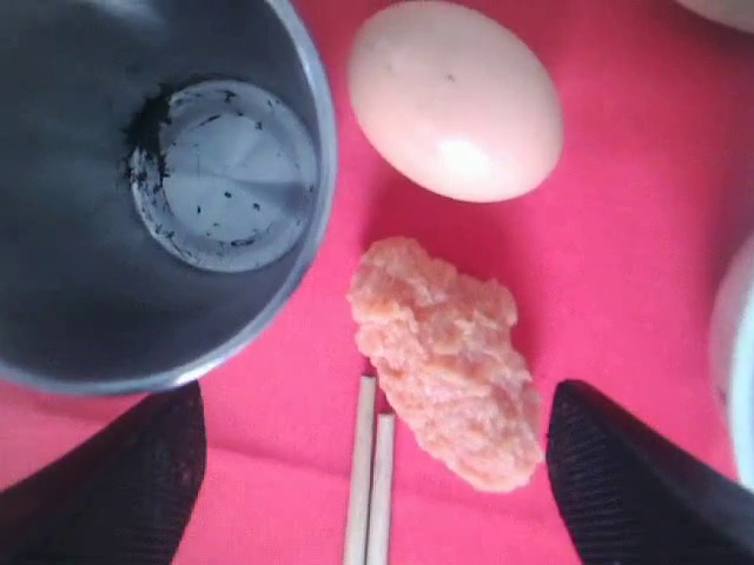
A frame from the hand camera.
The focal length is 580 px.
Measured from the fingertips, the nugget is 3 centimetres away.
